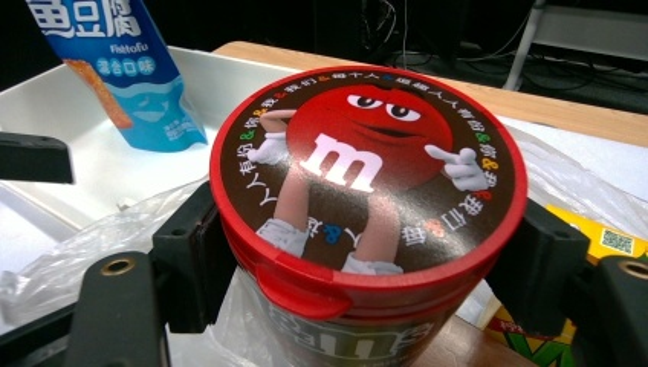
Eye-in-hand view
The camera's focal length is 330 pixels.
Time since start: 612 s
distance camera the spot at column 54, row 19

about 0.307 m

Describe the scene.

A round tub with a red-rimmed lid showing a cartoon candy character sits between black gripper fingers. Behind it are a white tray with a blue snack packet, some clear plastic bags and a yellow package. Cables and dark equipment are visible in the background.

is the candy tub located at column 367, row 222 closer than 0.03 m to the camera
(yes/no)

no

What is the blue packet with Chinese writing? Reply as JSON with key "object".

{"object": "fish tofu snack packet"}

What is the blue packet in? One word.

Tray

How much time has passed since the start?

612 seconds have passed since the start.

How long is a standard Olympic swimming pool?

A standard Olympic swimming pool is 50 metres long.

